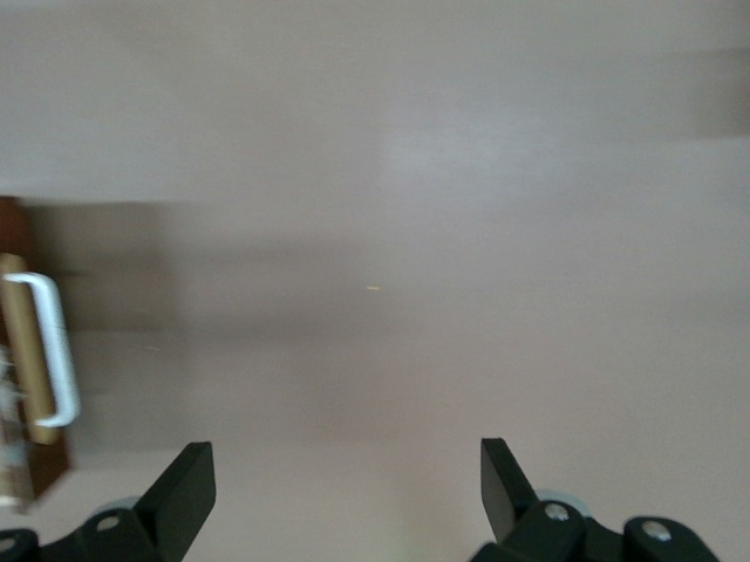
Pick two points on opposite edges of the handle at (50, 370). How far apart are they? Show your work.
True size ≈ 17.0 cm
Edge pixels: (29, 273), (62, 425)
Size in the image = √((62 - 29)² + (425 - 273)²) = 156 px
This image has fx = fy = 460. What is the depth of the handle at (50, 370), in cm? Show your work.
Depth = focal length · true size / size in the image = 460 · 17.0 / 156 = 50.1 cm
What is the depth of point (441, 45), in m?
0.551
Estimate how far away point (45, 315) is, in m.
0.478
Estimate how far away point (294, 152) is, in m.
0.578
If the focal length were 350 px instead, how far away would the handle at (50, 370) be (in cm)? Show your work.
Depth = focal length · true size / size in the image = 350 · 17.0 / 156 = 38.1 cm
